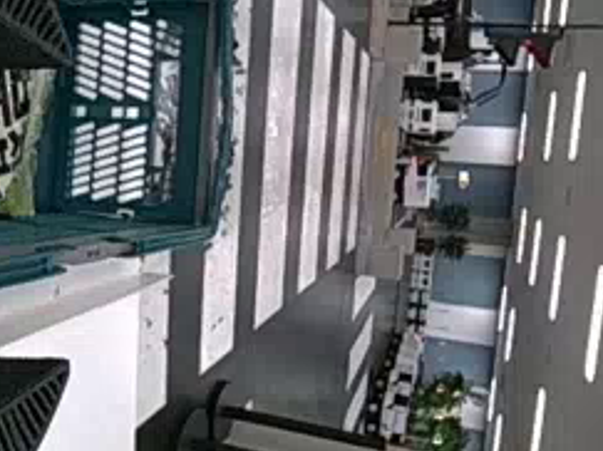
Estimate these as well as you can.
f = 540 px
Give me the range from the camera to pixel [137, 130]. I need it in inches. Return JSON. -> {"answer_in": 17.4}
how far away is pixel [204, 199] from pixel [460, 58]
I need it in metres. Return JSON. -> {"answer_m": 10.052}
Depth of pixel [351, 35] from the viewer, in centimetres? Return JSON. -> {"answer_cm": 511.5}
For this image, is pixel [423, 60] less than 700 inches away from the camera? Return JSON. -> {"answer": true}
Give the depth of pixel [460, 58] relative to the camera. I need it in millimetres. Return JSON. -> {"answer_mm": 9601}
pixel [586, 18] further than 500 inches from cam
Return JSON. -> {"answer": false}
